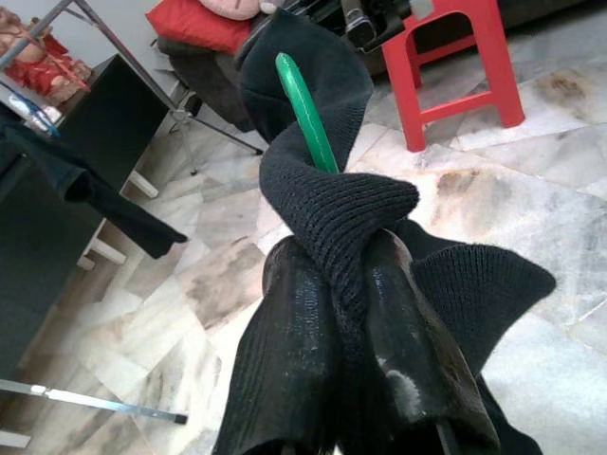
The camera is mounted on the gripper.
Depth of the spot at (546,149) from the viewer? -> Approximately 988 mm.
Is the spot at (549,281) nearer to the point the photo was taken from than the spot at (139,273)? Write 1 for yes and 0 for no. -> 1
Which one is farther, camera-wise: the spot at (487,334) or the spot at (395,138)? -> The spot at (395,138).
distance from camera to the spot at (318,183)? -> Approximately 76 mm.
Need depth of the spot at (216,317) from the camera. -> Approximately 1150 mm.
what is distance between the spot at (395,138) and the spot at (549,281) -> Approximately 1203 mm.
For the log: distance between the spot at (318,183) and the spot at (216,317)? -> Approximately 1144 mm.
